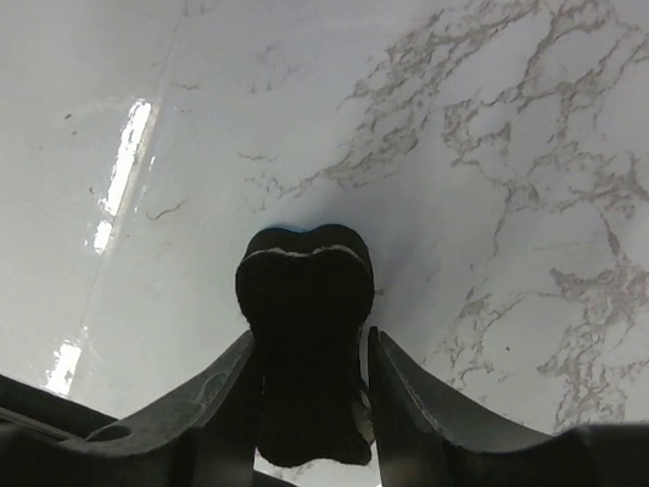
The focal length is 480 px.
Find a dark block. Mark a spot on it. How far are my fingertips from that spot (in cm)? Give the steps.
Where the fingertips would meet: pixel (314, 341), depth ~ 14.9 cm
Dark block: pixel (305, 286), depth ~ 12.8 cm
Forward = object depth - fingertip depth = 12.8 - 14.9 = -2.1 cm
Right of the fingertips ~ -0.2 cm
Down from the fingertips ~ -1.8 cm
Distance = sqrt(forward**2 + right**2 + down**2) = sqrt((-2.1)**2 + (-0.2)**2 + (-1.8)**2) = 2.8 cm
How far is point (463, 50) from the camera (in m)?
0.126
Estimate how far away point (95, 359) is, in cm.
16.1
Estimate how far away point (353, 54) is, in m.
0.127
